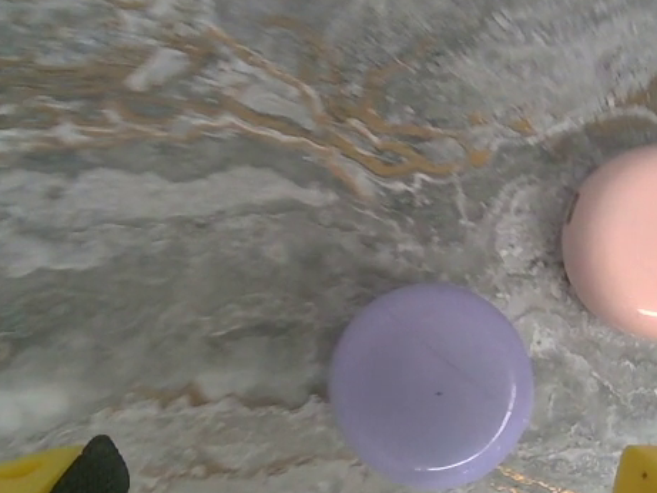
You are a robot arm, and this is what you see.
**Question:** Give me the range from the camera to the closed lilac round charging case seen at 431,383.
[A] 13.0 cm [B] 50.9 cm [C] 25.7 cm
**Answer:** A

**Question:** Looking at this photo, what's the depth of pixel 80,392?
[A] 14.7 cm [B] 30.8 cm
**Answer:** A

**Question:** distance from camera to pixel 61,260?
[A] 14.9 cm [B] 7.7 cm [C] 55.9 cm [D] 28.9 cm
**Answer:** A

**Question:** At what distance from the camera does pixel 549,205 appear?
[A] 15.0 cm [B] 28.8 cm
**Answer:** A

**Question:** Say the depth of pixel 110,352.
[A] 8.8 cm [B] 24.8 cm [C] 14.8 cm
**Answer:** C

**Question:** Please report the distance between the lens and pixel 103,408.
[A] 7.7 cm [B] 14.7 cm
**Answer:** B

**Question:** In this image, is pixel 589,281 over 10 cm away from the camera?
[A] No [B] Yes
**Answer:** B

